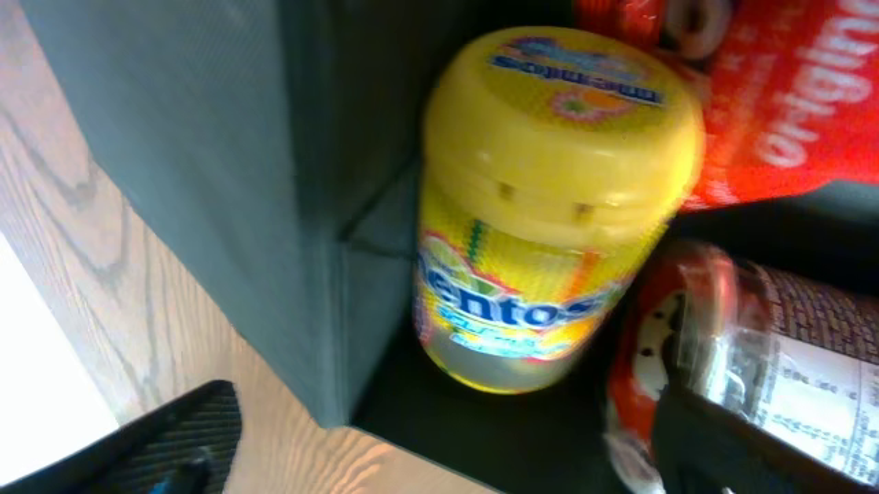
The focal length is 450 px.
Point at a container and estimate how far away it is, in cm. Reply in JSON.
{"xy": [563, 124], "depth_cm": 7.5}
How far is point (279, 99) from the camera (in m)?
0.07
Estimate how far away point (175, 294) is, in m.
0.30
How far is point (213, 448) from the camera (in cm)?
8.6
